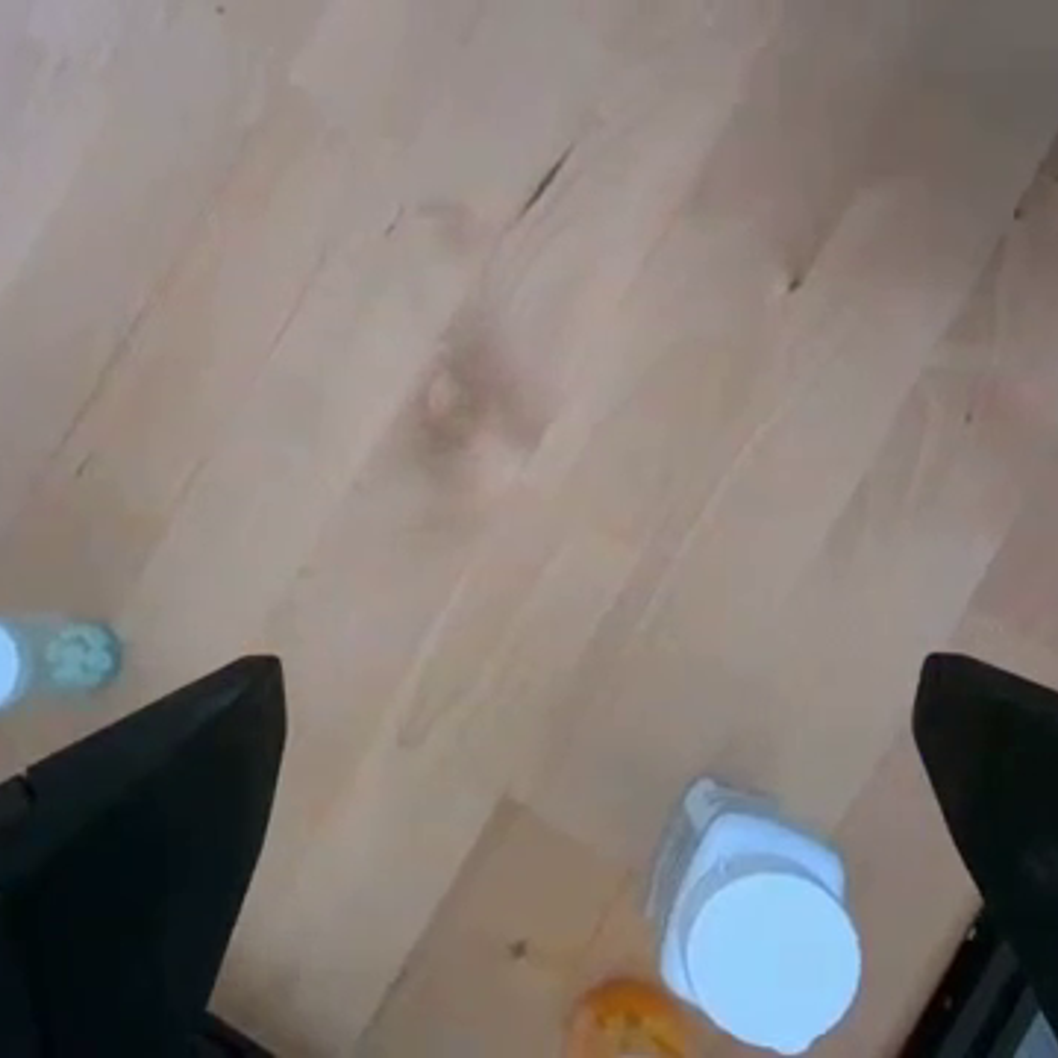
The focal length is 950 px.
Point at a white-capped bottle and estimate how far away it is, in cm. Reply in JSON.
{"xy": [762, 938], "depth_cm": 21.4}
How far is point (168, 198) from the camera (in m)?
0.328
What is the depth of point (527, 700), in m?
0.305
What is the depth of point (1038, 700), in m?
0.089
